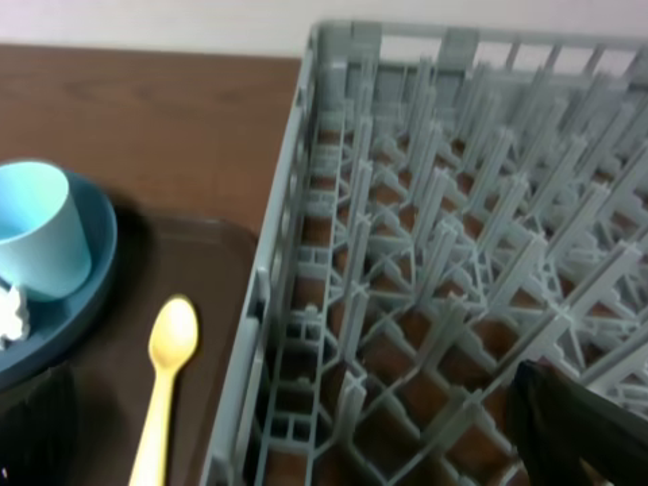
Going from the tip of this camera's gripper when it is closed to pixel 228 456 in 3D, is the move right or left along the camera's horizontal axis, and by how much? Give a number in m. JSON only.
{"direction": "left", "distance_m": 0.030}

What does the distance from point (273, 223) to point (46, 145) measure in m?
0.338

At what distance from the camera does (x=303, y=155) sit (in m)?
0.352

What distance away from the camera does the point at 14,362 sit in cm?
24.1

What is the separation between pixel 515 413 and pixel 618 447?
0.026 meters

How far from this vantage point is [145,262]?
0.351m

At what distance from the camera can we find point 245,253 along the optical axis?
0.363 metres

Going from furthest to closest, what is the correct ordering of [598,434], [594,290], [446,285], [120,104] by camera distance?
[120,104]
[446,285]
[594,290]
[598,434]

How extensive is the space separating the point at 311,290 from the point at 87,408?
175mm

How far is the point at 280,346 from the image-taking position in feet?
0.961

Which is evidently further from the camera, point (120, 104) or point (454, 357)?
point (120, 104)

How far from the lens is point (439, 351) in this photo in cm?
27.6

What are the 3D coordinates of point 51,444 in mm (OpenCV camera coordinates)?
(-54, 40, 81)

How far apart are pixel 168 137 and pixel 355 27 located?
0.225m

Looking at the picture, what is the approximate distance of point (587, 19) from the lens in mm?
530

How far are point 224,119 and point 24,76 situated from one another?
28.6 centimetres

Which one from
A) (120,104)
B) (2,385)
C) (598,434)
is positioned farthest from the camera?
(120,104)

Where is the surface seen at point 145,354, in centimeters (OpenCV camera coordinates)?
(-12.6, 7.9, 30.0)

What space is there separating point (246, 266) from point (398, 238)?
4.99 inches

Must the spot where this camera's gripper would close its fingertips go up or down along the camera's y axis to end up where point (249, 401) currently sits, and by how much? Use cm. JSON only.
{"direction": "down", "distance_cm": 4.5}

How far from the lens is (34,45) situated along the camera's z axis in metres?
0.580

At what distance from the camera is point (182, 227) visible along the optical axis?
1.222 ft

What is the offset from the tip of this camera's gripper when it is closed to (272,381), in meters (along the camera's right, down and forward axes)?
(-0.025, 0.054, 0.185)

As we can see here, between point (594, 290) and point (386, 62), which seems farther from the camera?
point (386, 62)

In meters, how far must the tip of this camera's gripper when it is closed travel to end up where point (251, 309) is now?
0.138

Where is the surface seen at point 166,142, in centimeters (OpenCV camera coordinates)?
(-16.9, -10.8, 45.7)

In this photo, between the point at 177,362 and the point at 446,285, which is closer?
the point at 177,362
